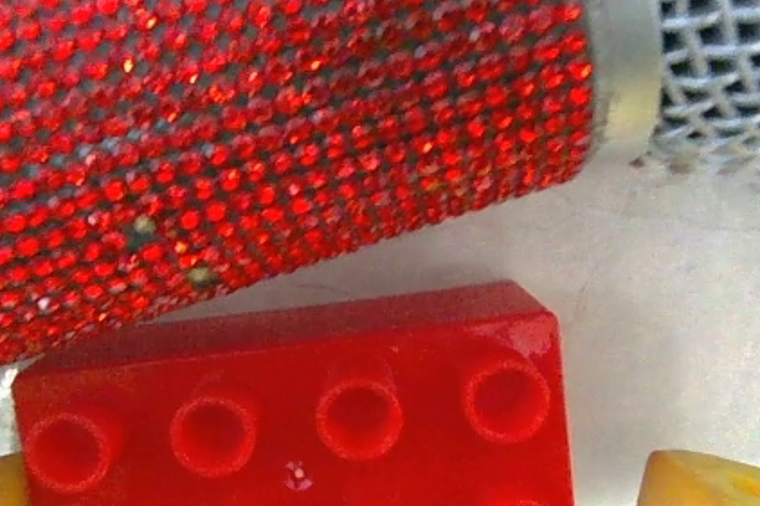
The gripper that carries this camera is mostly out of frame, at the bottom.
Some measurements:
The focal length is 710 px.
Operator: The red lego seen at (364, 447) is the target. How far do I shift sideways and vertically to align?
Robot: The offset is 0.1 cm right and 1.6 cm up.
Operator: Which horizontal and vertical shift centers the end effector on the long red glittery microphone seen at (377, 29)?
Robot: I'd say 0.2 cm right and 6.2 cm up.
